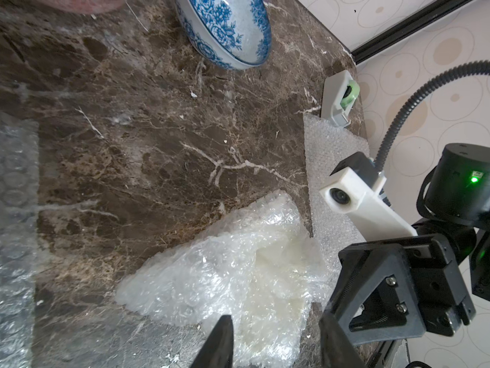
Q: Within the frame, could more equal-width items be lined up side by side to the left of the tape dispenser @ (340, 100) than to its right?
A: Yes
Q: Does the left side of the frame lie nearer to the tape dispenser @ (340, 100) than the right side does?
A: No
